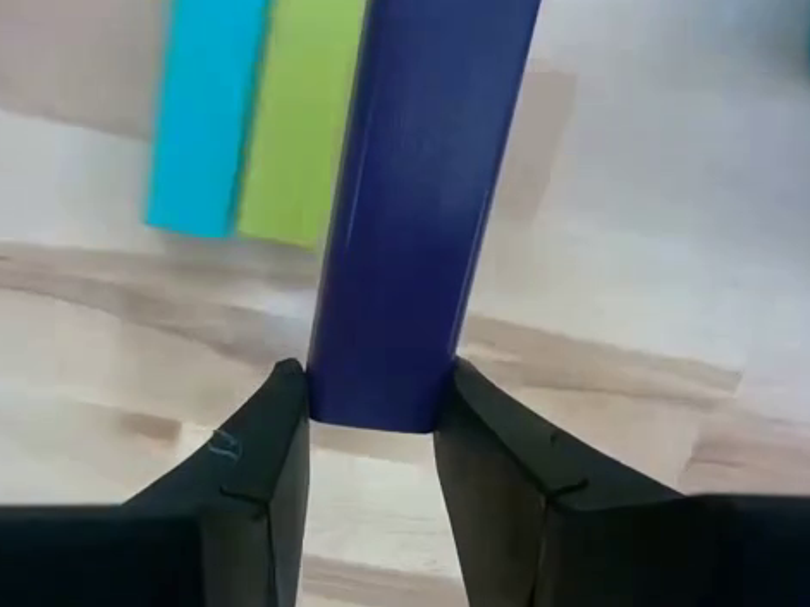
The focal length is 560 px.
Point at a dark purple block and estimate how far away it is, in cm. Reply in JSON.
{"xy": [446, 35], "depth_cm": 7.8}
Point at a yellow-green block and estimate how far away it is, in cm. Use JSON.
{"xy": [317, 21], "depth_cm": 14.3}
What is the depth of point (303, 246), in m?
0.17
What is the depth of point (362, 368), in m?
0.09
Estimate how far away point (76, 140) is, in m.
0.17
